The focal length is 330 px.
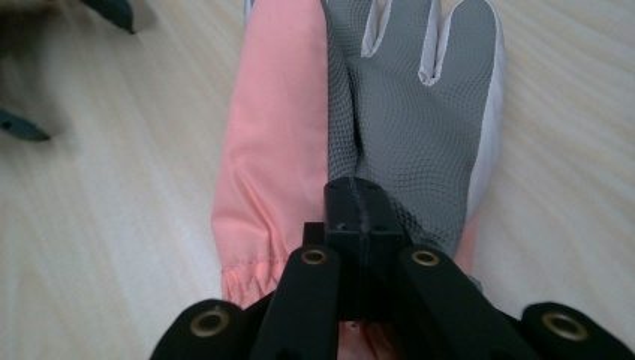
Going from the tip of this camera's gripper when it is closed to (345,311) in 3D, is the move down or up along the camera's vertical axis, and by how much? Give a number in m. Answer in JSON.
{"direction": "down", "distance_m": 0.025}

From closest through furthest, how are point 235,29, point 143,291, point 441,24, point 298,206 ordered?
1. point 298,206
2. point 143,291
3. point 441,24
4. point 235,29

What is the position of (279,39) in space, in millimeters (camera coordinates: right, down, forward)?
(-15, -57, 132)

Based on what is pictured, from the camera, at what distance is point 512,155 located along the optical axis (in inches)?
5.44

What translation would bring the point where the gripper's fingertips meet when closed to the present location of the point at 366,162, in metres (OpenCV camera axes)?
(0.009, -0.013, 0.004)

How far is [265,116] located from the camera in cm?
12.4

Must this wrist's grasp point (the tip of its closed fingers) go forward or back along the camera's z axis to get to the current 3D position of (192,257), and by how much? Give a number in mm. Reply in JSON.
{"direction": "forward", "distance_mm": 28}

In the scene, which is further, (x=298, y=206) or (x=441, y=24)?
(x=441, y=24)

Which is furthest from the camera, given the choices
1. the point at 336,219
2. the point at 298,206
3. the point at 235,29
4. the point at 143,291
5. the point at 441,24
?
the point at 235,29

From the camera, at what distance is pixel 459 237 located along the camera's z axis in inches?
3.81

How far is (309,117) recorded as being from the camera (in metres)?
0.118

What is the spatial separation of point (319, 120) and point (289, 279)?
0.225ft

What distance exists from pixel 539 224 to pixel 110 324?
179 millimetres

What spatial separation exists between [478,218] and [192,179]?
0.127m

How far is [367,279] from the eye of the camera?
0.252ft

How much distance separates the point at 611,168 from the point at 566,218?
0.097 feet

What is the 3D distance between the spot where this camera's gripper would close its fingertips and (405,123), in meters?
0.035

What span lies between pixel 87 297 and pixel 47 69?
0.153m

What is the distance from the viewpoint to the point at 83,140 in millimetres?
176

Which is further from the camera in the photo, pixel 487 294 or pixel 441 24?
pixel 441 24

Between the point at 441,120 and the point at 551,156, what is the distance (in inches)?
2.24

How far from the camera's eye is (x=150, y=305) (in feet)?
0.444

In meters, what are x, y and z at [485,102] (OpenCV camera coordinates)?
(0.065, -0.029, 0.124)

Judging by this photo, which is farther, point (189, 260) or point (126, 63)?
point (126, 63)

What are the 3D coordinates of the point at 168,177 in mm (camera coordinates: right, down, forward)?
(-72, -1, 158)

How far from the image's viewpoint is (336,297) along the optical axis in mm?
58

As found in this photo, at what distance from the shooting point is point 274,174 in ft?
0.378
